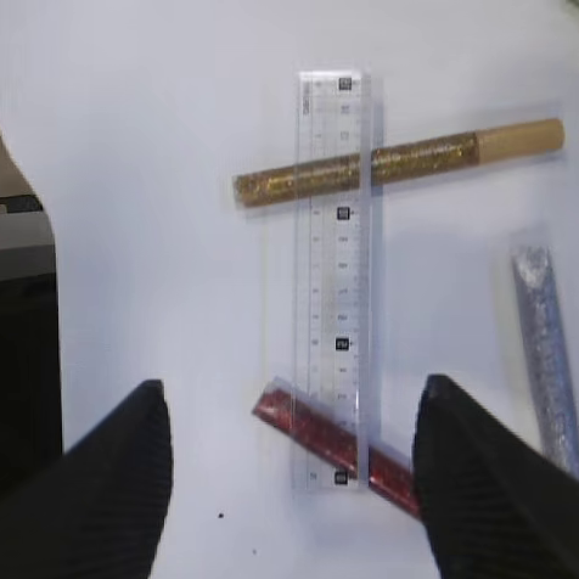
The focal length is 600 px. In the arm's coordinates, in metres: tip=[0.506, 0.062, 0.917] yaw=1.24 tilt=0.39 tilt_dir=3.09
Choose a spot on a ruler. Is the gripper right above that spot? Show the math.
Ruler: at (333, 273)
Spot straight below the gripper: (317, 315)
Offset right in the picture: about 0.006 m
Offset up in the picture: about 0.018 m
Picture right, in the arm's axes = (cos(yaw), sin(yaw)) = (cos(1.24), sin(1.24)) = (0.325, 0.946)
Picture up, in the arm's axes = (-sin(yaw), cos(yaw)) = (-0.946, 0.325)
Move = offset right * picture right + offset up * picture up = 0.006 * (0.325, 0.946) + 0.018 * (-0.946, 0.325) = (-0.015, 0.012) m
New position = tip + move = (0.506, 0.062) + (-0.015, 0.012) = (0.491, 0.074) m
Distance to move = sqrt((-0.015)^2 + 0.012^2) = 0.019 m
Lined up (within 0.02 m)? 0.019 < 0.02, so yes
